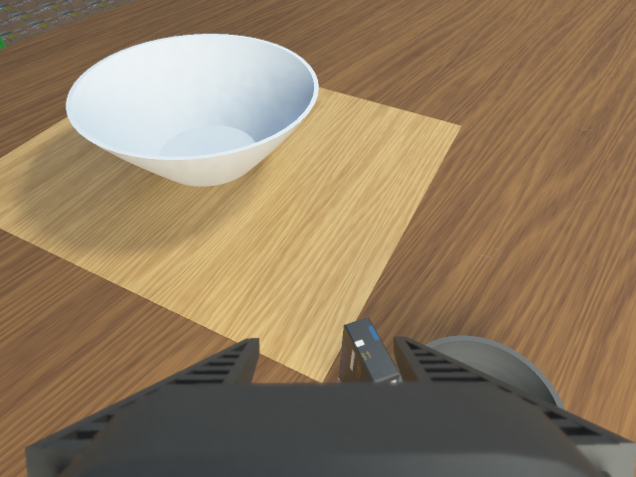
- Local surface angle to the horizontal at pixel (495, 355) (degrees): 78
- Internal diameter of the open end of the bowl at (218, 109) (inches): 8.4
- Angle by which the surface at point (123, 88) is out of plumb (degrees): 38
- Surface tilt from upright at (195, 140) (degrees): 90
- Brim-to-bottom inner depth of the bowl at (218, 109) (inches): 2.9
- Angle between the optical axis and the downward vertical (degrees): 44
